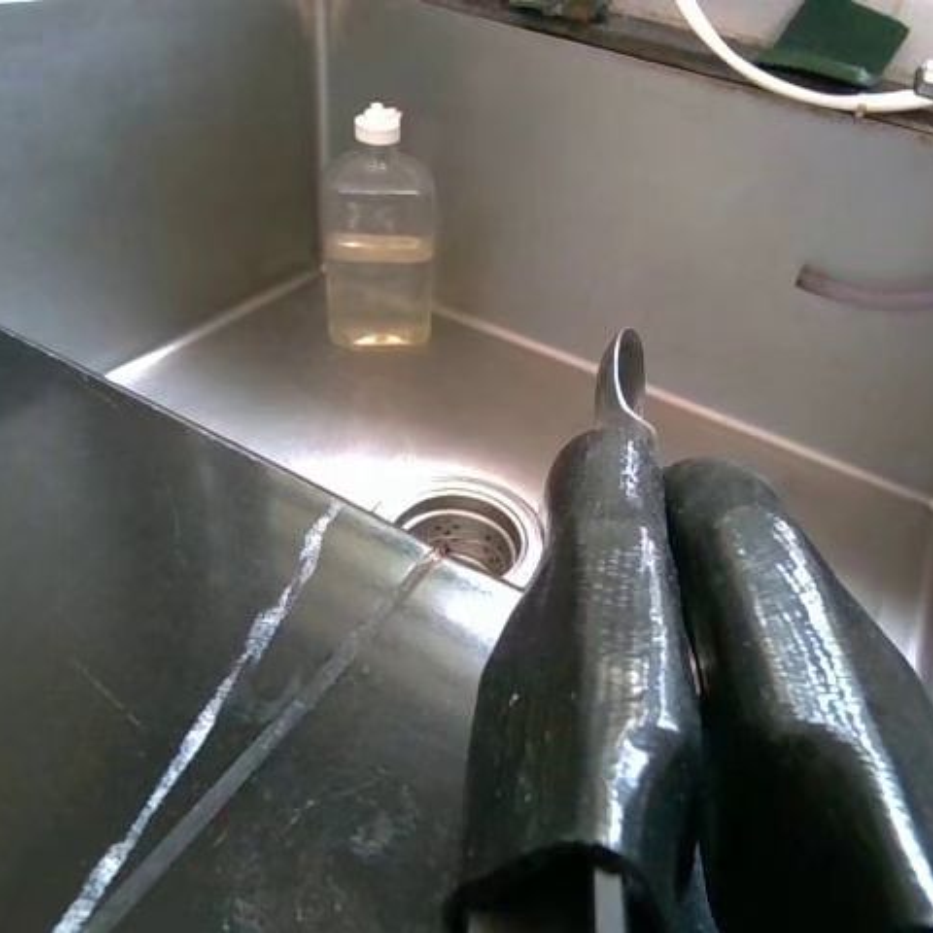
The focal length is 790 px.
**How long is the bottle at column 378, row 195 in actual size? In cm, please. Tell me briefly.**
Somewhere around 16.3 centimetres.

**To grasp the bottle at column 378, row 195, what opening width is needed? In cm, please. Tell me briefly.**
roughly 7.6 centimetres

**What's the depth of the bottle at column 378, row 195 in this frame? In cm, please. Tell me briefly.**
Roughly 51.0 centimetres.

